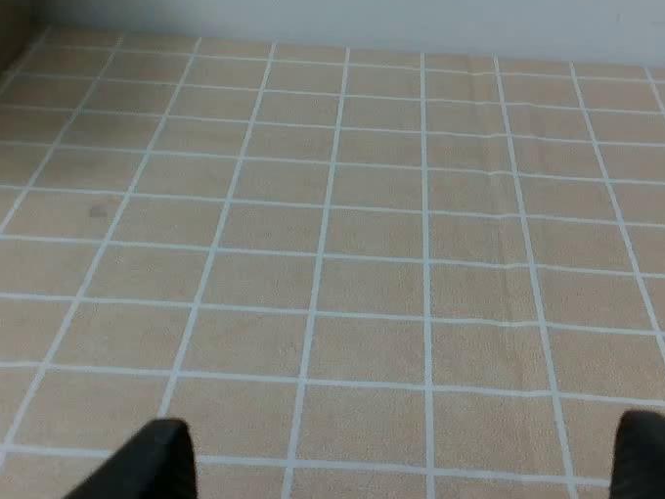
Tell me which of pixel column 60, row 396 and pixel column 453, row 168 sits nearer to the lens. Pixel column 60, row 396.
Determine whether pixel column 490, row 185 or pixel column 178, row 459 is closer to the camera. Pixel column 178, row 459.
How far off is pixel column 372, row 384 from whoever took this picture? About 34cm.
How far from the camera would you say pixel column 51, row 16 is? About 60cm.
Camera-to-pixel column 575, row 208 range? About 44cm.
